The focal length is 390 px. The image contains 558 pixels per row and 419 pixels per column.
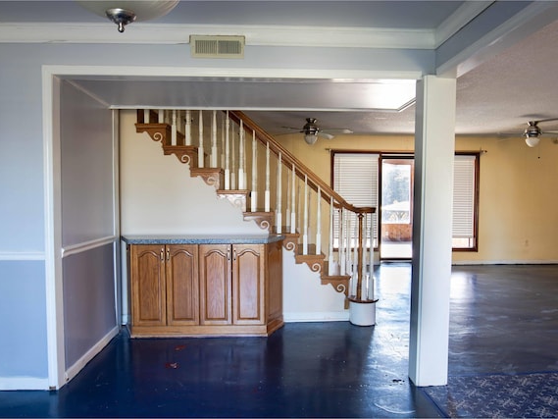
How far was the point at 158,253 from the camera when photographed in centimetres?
385

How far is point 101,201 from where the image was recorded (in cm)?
369

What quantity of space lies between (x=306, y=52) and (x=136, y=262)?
2.50 meters

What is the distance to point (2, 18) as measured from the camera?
2634 mm

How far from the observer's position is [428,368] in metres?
2.84

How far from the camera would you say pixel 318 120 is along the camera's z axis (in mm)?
5563

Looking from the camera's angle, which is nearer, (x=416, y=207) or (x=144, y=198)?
(x=416, y=207)

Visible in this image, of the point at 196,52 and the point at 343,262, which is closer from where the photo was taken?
the point at 196,52

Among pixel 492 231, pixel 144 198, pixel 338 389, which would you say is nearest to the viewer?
pixel 338 389

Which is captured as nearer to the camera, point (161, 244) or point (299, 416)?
point (299, 416)

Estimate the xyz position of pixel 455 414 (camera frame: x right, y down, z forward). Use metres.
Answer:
(1.12, 1.30, 2.47)

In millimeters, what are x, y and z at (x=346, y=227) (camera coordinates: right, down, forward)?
(758, 198, 4392)

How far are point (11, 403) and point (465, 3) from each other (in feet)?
12.5

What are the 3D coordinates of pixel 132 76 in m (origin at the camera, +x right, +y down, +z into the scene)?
(-1.01, -0.93, 2.77)

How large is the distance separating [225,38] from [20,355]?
2.63m

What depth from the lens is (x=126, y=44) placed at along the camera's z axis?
2747mm

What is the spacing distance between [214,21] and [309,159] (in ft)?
16.8

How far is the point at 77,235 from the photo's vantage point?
126 inches

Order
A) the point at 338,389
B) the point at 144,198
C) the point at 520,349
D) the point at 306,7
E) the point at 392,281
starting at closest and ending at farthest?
the point at 306,7
the point at 338,389
the point at 520,349
the point at 144,198
the point at 392,281

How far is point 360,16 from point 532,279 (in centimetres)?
619

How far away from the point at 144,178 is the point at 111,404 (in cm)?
230

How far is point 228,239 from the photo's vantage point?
12.6 ft

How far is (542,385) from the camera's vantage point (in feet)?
9.50
